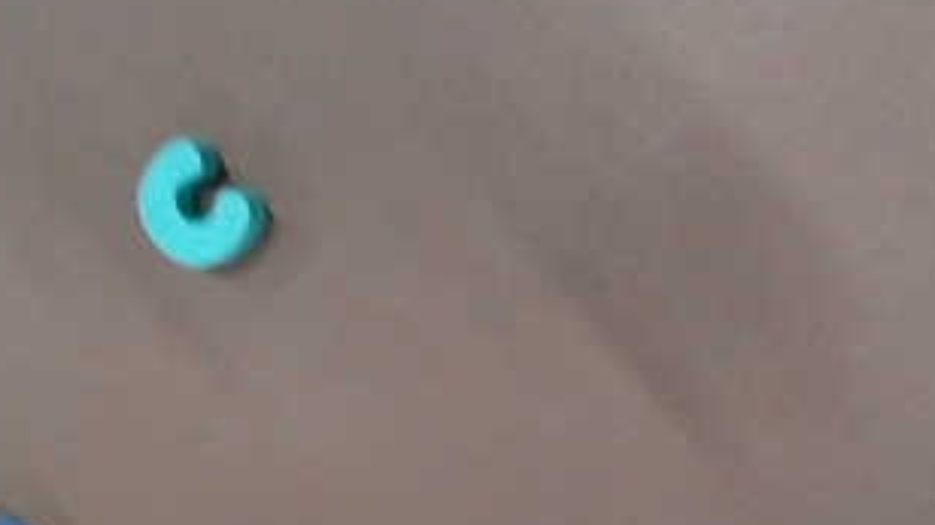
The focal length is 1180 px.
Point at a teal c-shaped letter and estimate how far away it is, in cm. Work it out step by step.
Location: (198, 207)
Edge pixels: (148, 160), (245, 257)
Apparent size = √((245 - 148)² + (257 - 160)²) = 137 px
True size ≈ 2.8 cm
Distance from the camera = focal length × true size / apparent size = 1180 × 2.8 / 137 = 24.1 cm
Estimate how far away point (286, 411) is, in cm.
24.6
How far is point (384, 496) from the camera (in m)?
0.244
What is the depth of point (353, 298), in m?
0.239
